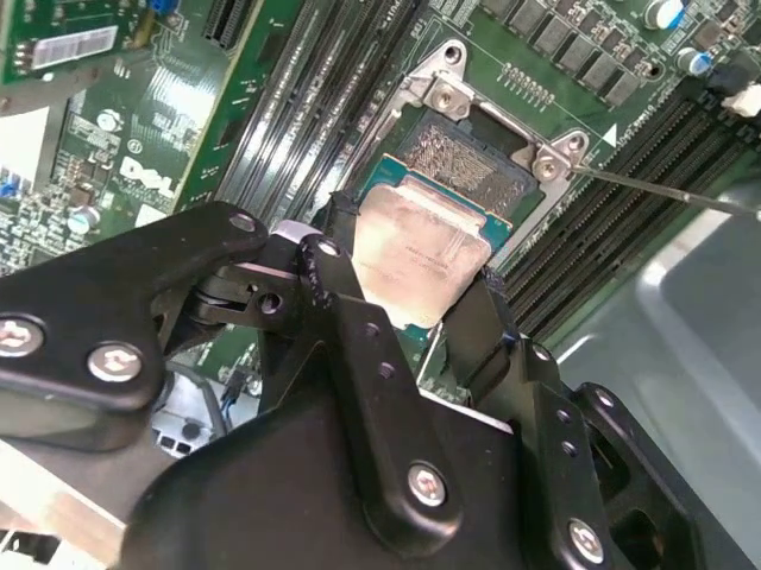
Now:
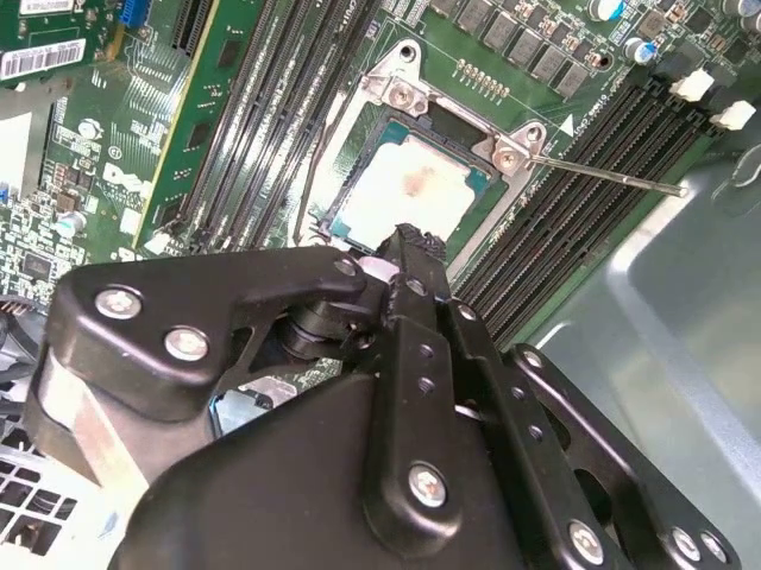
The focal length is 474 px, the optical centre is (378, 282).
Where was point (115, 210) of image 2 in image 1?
[131, 207]
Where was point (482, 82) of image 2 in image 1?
[527, 87]
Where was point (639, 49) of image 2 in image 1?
[694, 60]
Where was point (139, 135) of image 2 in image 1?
[162, 129]
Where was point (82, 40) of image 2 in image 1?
[114, 28]
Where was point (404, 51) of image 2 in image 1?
[449, 52]
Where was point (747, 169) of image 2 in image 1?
out of view
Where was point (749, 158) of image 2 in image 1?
out of view
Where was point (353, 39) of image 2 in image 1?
[398, 37]
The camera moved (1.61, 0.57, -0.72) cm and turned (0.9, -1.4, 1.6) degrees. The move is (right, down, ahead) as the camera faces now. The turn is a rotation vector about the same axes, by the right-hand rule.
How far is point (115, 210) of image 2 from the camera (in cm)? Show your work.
Match in image 1: (131, 207)
Lens distortion: small
With the camera's turn undone = (131, 207) rotated by (-0.9, 1.4, -1.6) degrees = (144, 222)
Parallax in x = 144 − 115 = 29 px
Pixels from centre = 144 − 378 = -234 px
Depth = (focal length × move right − pixels from centre × move ahead) ÷ parallax = (474 × 1.61 − (-234) × (-0.72)) ÷ 29 = (763.14 − 168.48) ÷ 29 = 594.66 ÷ 29 = 20.5 cm
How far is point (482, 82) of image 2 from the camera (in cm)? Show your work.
Match in image 1: (527, 87)
Lens distortion: small
With the camera's turn undone = (527, 87) rotated by (-0.9, 1.4, -1.6) degrees = (533, 90)
Parallax in x = 533 − 482 = 51 px
Pixels from centre = 533 − 378 = 155 px
Depth = (focal length × move right − pixels from centre × move ahead) ÷ parallax = (474 × 1.61 − 155 × (-0.72)) ÷ 51 = (763.14 − (-111.6)) ÷ 51 = 874.74 ÷ 51 = 17.2 cm
